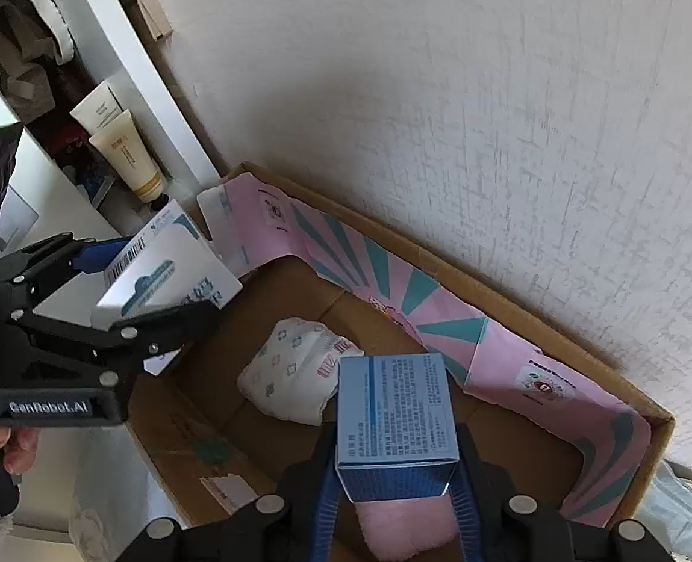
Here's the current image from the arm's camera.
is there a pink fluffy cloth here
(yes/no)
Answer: yes
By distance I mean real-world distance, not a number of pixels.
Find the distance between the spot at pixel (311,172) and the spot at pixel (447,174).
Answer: 10.6 cm
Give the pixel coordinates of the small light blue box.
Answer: (395,412)
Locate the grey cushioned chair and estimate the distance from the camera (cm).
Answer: no grey cushioned chair in view
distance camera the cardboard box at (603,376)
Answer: 12.8 cm
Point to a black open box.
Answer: not found
